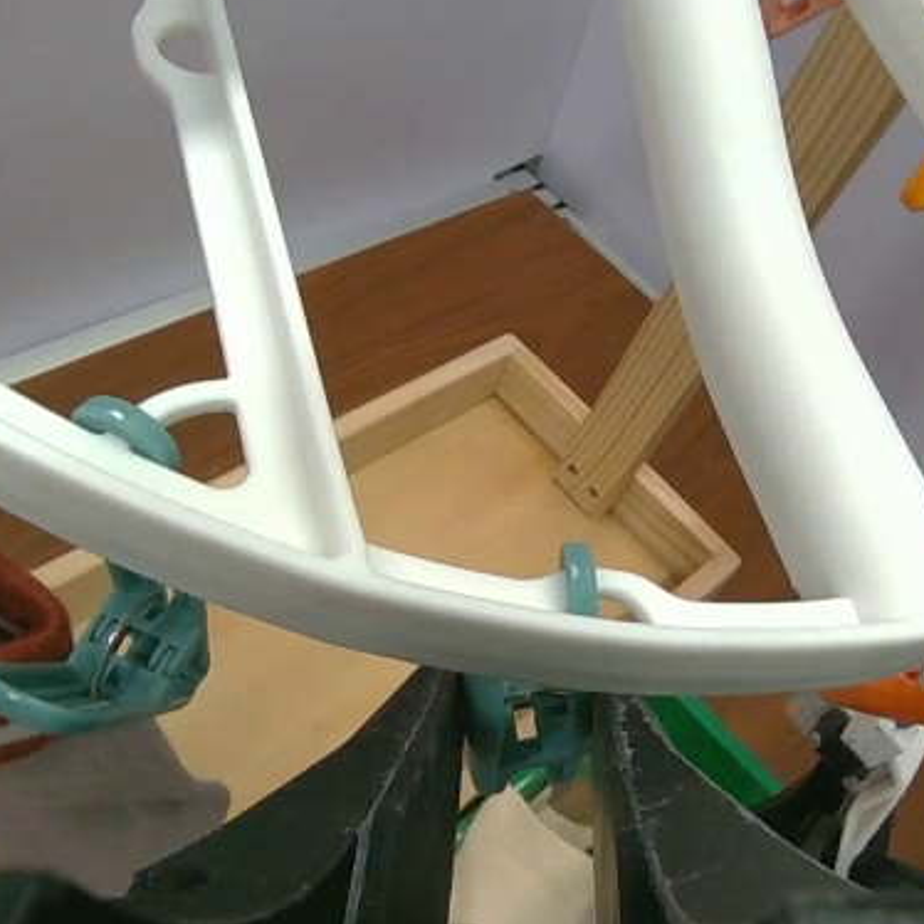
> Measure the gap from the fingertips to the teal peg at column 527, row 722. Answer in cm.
1.0 cm
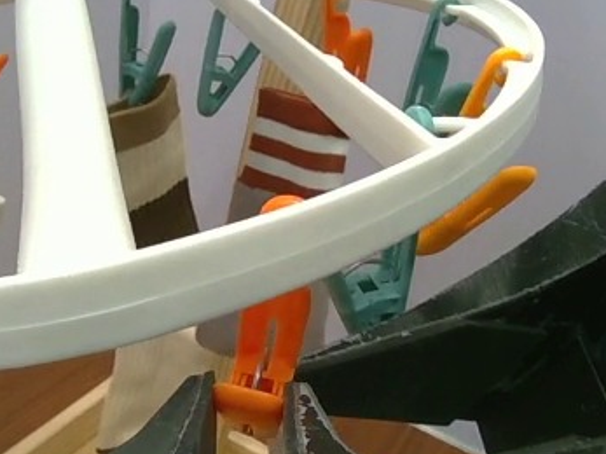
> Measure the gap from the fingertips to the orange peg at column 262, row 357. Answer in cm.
1.0 cm
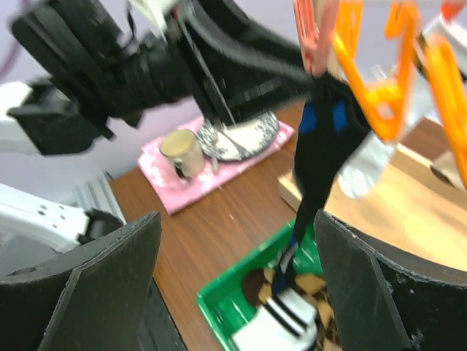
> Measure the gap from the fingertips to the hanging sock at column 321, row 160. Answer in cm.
16.7 cm
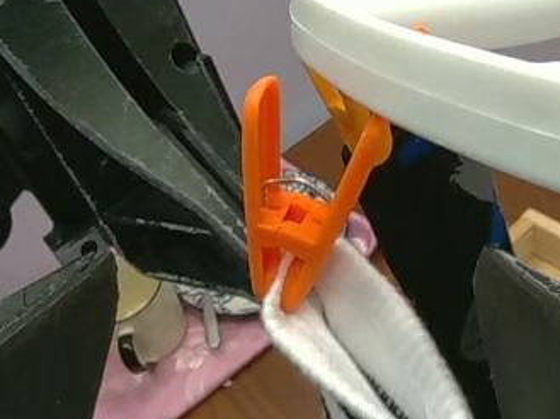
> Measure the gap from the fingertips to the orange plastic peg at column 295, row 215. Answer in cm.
1.1 cm
